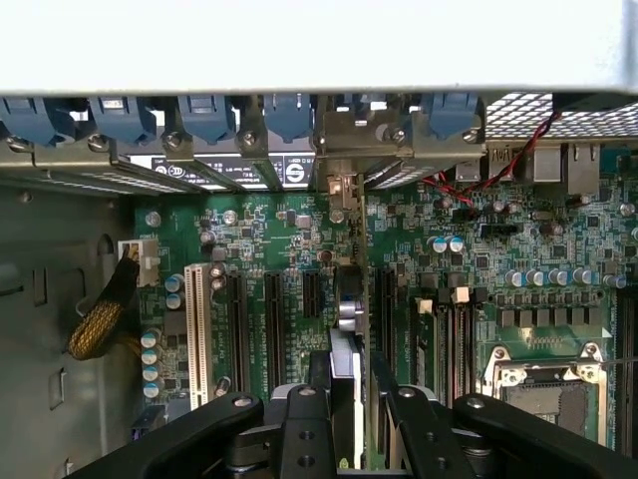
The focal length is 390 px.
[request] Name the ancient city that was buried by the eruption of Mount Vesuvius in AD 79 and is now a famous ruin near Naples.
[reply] The city was Pompeii.
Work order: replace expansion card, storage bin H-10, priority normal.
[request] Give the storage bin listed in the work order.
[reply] The storage bin listed is H-10.
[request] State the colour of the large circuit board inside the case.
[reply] The large circuit board is green.
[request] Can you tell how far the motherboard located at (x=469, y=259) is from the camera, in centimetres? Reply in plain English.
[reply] Maybe 22.2 centimeters.
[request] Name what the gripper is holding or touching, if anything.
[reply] An upright, thin expansion card
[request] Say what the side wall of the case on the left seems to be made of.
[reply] The side wall seems to be made of grey sheet metal.
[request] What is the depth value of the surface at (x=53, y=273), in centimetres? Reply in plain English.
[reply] Depth: 15.5 centimeters.
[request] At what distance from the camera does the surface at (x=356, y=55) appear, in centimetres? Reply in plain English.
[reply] It's about 6.5 centimeters away.
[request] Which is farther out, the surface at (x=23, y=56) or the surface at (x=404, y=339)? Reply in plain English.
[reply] The surface at (x=404, y=339), it's more distant.
